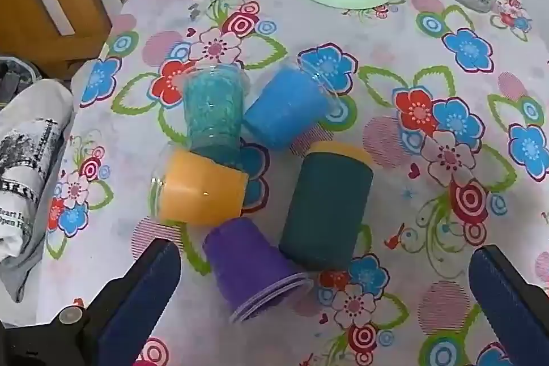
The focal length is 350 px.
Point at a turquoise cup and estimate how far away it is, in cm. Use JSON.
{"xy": [213, 90], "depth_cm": 32.3}
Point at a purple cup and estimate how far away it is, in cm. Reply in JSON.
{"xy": [254, 277], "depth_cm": 24.7}
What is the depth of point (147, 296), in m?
0.09
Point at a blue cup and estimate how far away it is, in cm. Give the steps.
Pixel: (298, 96)
Endpoints: (267, 82), (307, 128)
Apparent span = √((307 − 267)² + (128 − 82)²) = 61 px
Physical span ≈ 6.1 cm
Distance from the camera = focal length × physical span / apparent span = 350 × 6.1 / 61 = 35.0 cm
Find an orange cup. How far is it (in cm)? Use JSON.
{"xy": [194, 190], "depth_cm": 28.0}
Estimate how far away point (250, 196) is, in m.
0.34
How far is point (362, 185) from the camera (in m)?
0.31
